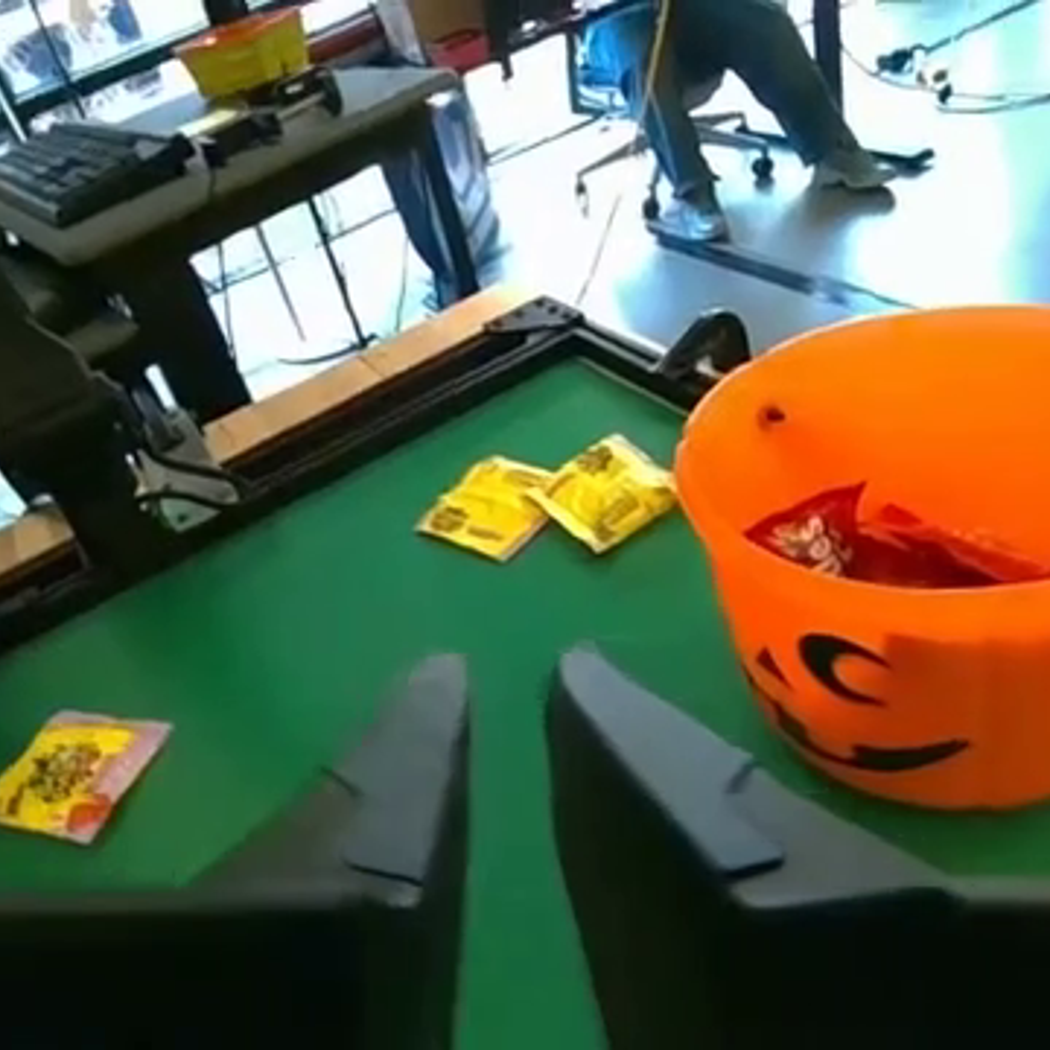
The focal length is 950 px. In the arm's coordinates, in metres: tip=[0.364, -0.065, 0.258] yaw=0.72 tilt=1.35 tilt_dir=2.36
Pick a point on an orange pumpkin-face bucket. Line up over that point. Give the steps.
Orange pumpkin-face bucket: pixel (978, 541)
Spot straight below the gripper: below the image
Gap right in the image ~ 0.165 m
Gap up in the image ~ 0.238 m
Image right, in the arm's axes = (cos(yaw), sin(yaw)) = (cos(0.72), sin(0.72)) = (0.752, 0.659)
Image up, in the arm's axes = (-sin(yaw), cos(yaw)) = (-0.659, 0.752)
Move = gap right * image right + gap up * image up = 0.165 * (0.752, 0.659) + 0.238 * (-0.659, 0.752) = (-0.033, 0.288) m
Target = tip + move = (0.364, -0.065) + (-0.033, 0.288) = (0.331, 0.223) m
Distance to move = sqrt((-0.033)**2 + 0.288**2) = 0.290 m
Lined up before the move (within 0.02 m)? 0.290 >= 0.02, so no
